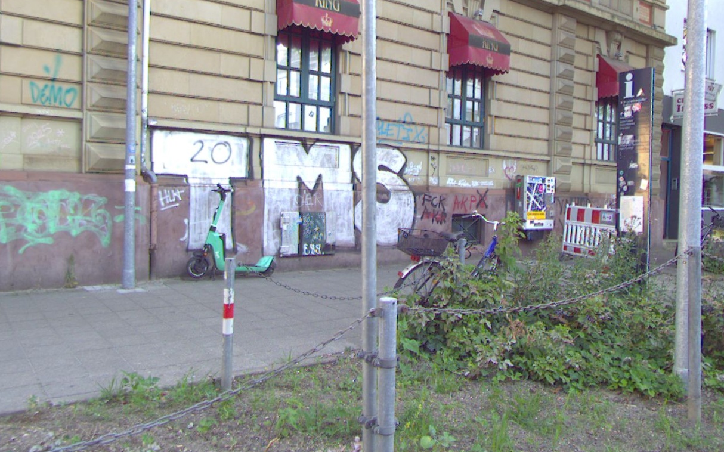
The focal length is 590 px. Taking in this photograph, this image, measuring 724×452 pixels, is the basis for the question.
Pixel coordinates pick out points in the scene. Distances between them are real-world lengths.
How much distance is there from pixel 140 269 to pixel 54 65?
252 centimetres

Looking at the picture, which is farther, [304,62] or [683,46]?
[304,62]

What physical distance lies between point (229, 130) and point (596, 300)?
5.20 metres

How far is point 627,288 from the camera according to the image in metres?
5.60

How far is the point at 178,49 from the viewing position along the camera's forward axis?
7634mm

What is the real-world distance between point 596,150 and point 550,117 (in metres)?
2.10

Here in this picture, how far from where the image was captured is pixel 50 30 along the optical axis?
21.8 feet

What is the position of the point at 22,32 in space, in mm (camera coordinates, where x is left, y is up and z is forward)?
(3835, 2100, 6501)

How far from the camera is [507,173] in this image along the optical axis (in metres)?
11.8

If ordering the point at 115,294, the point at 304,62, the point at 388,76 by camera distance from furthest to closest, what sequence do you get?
the point at 388,76, the point at 304,62, the point at 115,294

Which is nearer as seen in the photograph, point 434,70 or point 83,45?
point 83,45

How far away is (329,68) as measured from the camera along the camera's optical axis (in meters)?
9.12

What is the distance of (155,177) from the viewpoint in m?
7.46

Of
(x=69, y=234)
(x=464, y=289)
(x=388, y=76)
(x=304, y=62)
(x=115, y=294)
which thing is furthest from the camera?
(x=388, y=76)

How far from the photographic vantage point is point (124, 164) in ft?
22.2

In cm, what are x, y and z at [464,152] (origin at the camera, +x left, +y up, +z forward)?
(-191, 132, 1092)

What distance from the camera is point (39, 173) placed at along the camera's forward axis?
655 centimetres

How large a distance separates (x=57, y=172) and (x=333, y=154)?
3993 millimetres

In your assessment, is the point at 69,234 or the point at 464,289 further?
the point at 69,234

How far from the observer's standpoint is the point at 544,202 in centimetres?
1228

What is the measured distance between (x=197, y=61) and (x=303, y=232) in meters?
2.79

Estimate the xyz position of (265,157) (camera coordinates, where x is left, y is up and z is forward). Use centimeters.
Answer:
(139, 95, 842)

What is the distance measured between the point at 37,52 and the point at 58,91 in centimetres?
46
